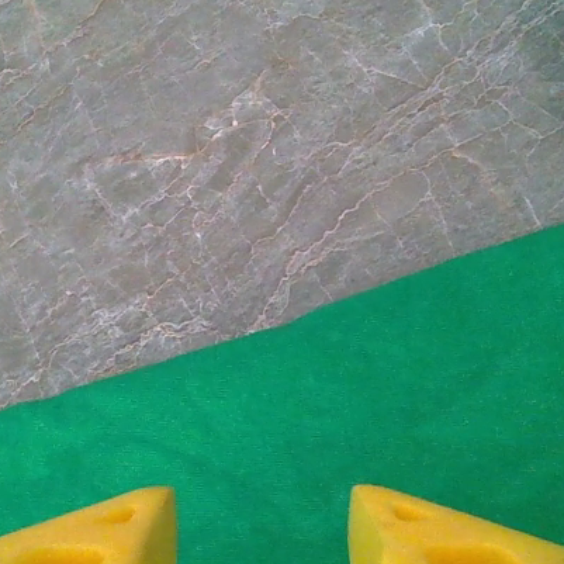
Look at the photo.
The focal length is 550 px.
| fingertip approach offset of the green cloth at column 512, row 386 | 5.7 cm |
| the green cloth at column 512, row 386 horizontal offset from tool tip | right by 6.9 cm |
